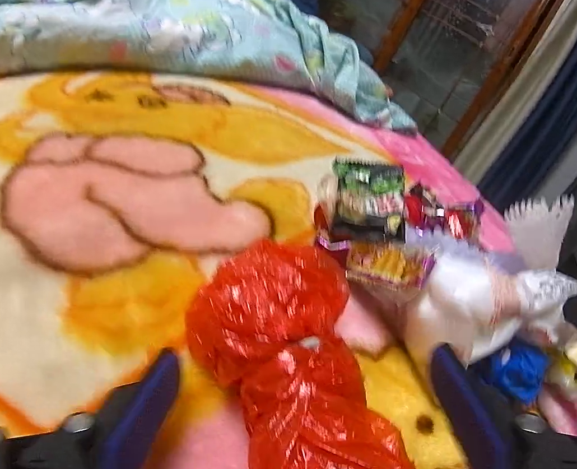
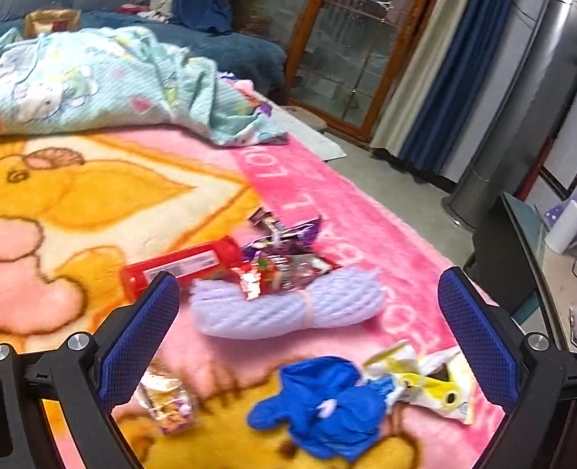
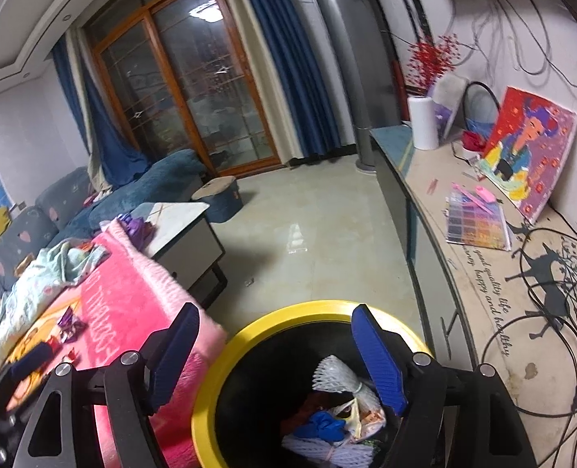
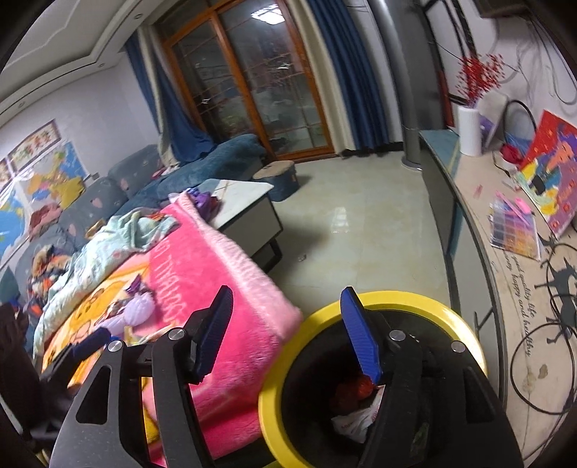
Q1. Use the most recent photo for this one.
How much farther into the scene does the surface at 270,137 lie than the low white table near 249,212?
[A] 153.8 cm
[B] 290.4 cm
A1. [A] 153.8 cm

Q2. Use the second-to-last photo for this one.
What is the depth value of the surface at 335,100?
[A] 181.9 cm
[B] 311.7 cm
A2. [A] 181.9 cm

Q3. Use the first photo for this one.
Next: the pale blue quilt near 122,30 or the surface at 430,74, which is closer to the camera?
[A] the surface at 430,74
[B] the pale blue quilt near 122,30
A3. [B] the pale blue quilt near 122,30

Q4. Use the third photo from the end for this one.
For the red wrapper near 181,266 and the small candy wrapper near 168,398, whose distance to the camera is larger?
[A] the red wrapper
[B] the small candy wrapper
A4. [A] the red wrapper

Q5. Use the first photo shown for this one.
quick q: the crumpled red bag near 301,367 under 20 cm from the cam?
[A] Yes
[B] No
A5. [A] Yes

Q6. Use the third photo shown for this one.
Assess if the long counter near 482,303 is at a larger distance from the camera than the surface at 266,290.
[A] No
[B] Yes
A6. [A] No

